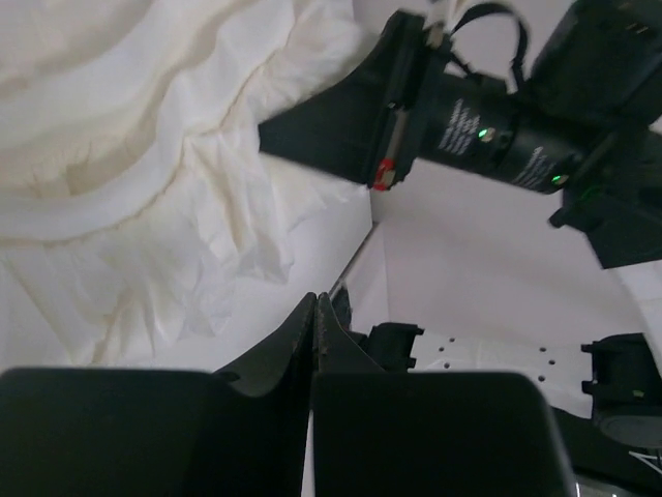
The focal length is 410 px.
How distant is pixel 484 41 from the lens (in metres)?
0.556

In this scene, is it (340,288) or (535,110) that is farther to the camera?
(340,288)

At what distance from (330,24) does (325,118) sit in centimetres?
5.2

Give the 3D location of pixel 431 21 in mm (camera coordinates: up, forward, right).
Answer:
(129, 225, 56)

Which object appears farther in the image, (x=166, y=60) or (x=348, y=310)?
(x=348, y=310)

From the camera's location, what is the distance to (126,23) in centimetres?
20.4

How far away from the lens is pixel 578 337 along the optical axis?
75.3cm

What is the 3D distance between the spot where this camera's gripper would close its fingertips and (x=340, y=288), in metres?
0.495

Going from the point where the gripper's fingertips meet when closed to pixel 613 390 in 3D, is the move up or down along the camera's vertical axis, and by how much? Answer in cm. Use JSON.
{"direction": "down", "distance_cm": 11.7}

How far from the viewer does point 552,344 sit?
786 mm

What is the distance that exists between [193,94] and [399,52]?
4.67 inches

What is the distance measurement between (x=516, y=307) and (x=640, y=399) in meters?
0.402

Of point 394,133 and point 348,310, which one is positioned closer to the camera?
point 394,133

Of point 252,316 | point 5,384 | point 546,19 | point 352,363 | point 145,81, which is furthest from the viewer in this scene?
point 546,19

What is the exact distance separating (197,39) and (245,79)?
1.32 inches

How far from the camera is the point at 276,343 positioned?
0.097 m

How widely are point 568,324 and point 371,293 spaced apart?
14.43 inches

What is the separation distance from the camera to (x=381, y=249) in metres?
0.804

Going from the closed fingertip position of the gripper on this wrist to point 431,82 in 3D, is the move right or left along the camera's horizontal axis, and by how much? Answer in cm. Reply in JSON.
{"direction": "right", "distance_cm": 6.2}

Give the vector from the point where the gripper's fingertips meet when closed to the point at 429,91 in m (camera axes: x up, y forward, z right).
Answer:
(0.106, 0.076, 0.061)

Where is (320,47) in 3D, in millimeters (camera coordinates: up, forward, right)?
(119, 235, -6)

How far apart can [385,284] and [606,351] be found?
18.95 inches

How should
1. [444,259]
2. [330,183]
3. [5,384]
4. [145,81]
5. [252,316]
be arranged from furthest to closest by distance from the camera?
[444,259] > [252,316] > [330,183] > [145,81] > [5,384]

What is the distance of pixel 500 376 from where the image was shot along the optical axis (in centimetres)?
3.5

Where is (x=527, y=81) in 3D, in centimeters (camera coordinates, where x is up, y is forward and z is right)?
(10.0, 23.5, 11.4)

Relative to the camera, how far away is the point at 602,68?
20.2 cm

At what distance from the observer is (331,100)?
0.249 metres
